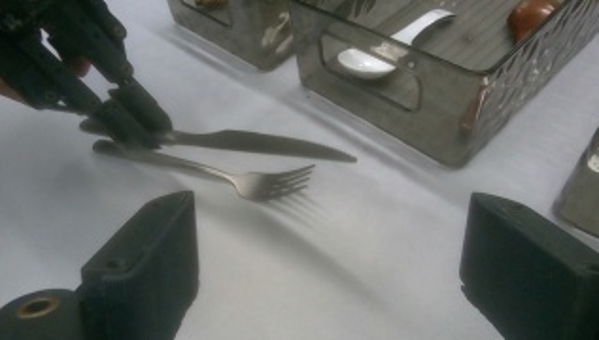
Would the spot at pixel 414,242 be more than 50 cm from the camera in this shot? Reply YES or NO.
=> NO.
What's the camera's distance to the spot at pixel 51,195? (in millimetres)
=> 297
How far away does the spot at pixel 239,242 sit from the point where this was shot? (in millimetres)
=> 251
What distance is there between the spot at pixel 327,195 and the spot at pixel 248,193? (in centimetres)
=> 5.3
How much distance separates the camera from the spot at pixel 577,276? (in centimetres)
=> 6.7
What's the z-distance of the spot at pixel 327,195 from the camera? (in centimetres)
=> 26.7
